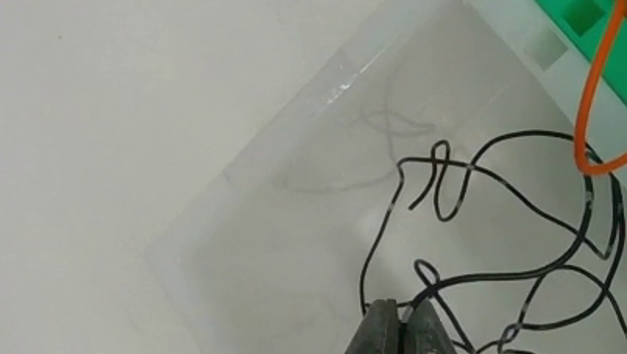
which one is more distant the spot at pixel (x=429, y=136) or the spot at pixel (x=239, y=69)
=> the spot at pixel (x=239, y=69)
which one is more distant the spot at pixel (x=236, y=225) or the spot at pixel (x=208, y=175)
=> the spot at pixel (x=208, y=175)
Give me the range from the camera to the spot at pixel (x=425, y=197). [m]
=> 0.227 m
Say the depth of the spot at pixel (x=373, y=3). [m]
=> 0.246 m
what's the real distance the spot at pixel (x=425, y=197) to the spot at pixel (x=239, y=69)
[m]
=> 0.096 m
